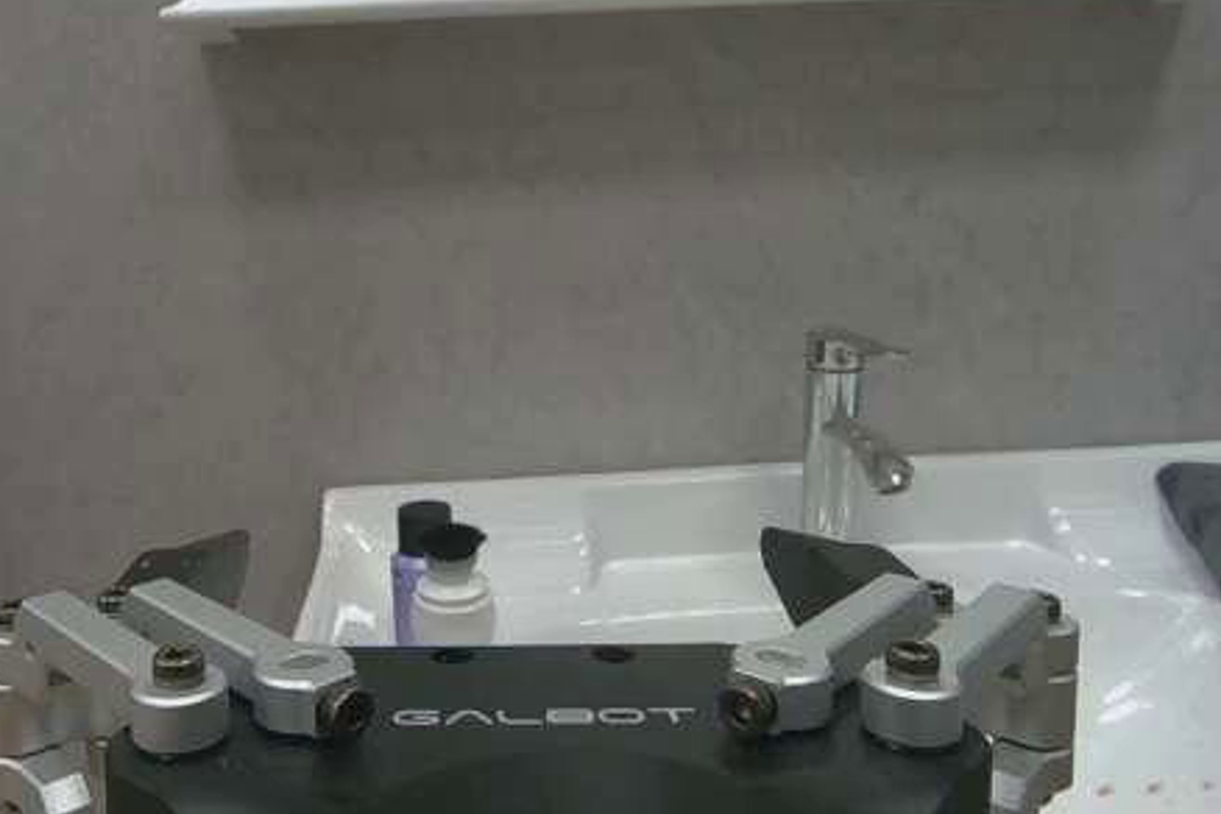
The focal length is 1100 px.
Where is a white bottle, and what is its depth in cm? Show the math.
Pixel: (455, 603)
Endpoints: (419, 585), (489, 585)
Size in the image = 489 - 419 = 70 px
Actual size ~ 3.6 cm
Distance = focal length * actual size / size in the image = 1100 * 3.6 / 70 = 56.6 cm
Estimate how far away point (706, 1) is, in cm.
75.2
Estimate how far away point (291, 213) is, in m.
0.88
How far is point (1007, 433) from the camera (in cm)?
92.4
